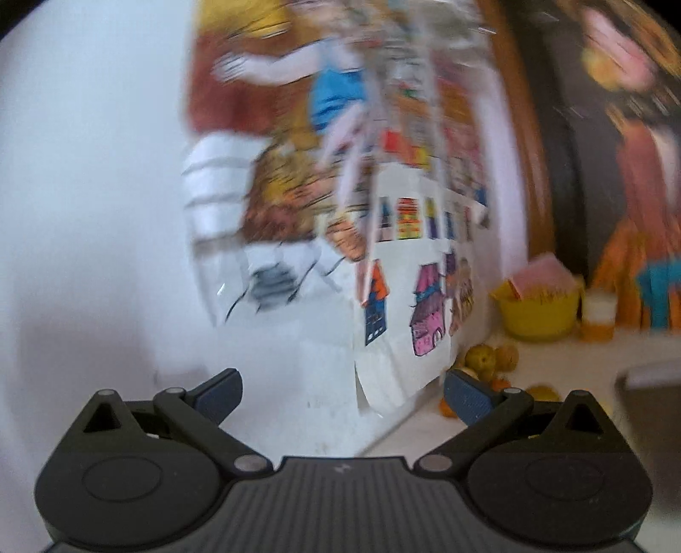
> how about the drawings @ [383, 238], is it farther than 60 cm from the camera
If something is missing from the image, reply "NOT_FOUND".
No
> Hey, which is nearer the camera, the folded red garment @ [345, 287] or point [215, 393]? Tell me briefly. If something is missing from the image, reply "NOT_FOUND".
NOT_FOUND
